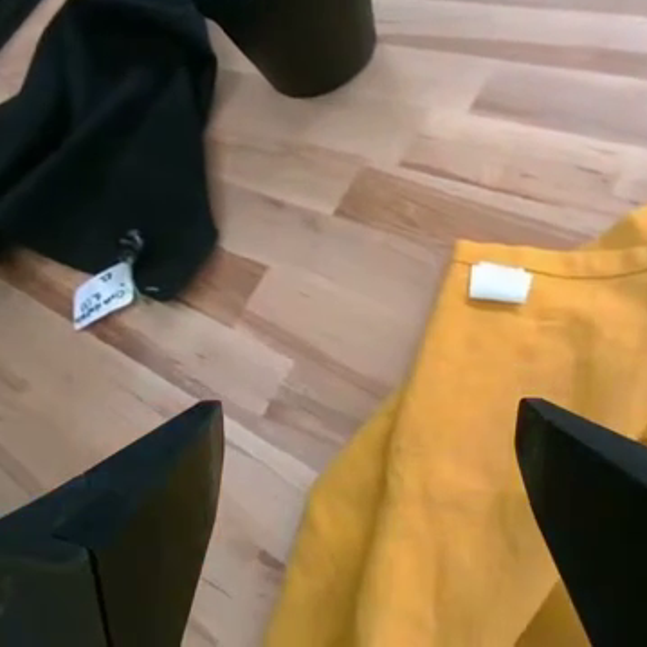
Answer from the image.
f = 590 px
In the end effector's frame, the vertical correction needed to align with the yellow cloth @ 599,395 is 0.054 metres down.
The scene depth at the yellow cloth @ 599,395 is 0.235 metres.
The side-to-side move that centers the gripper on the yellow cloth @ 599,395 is 0.102 metres to the right.
